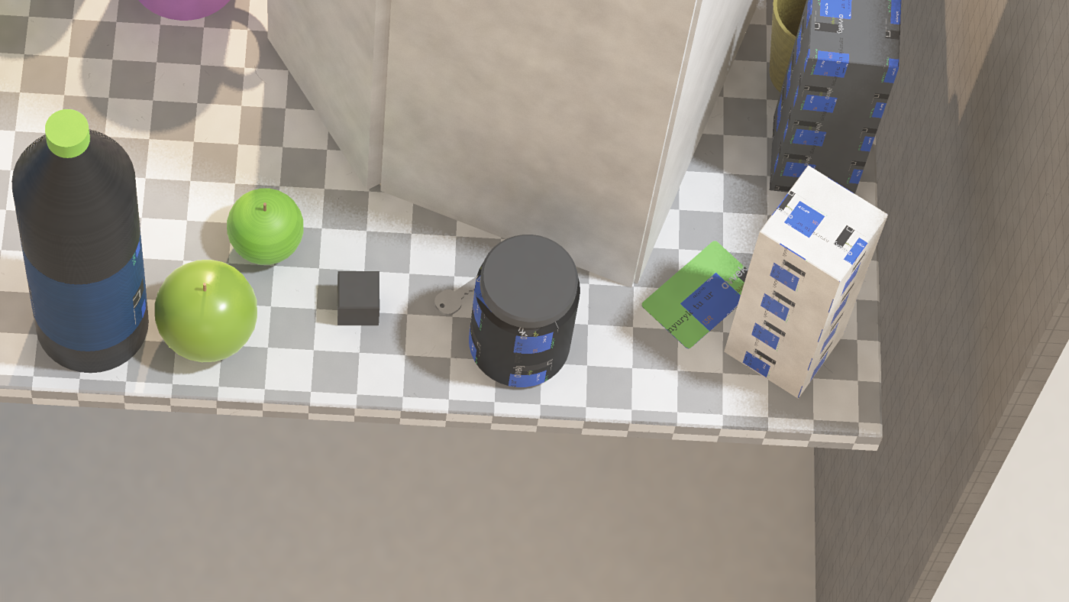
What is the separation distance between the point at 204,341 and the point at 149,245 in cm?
13.1

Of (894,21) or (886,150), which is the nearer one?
(894,21)

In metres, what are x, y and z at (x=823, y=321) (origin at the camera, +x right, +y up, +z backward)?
(0.216, -0.015, -2.321)

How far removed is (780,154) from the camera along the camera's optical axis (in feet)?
8.11

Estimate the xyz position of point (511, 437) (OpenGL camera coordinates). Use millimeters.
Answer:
(-25, -146, -3338)

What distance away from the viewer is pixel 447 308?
8.055 feet

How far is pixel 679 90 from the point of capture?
7.230 ft

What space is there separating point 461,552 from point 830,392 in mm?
902

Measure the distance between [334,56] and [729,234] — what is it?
0.36m

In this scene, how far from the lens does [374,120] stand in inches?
94.41

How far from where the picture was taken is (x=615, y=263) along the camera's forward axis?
245.4 centimetres

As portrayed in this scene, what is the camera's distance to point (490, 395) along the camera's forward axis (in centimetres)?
242.9

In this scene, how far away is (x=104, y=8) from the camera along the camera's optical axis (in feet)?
8.39

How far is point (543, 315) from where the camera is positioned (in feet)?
7.64

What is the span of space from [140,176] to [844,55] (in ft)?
1.89

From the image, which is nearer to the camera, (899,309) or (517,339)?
(517,339)

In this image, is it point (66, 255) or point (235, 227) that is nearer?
point (66, 255)

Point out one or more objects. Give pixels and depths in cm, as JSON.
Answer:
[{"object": "key", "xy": [453, 298], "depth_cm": 245.9}, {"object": "bottle", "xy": [82, 245], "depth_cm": 221.9}]
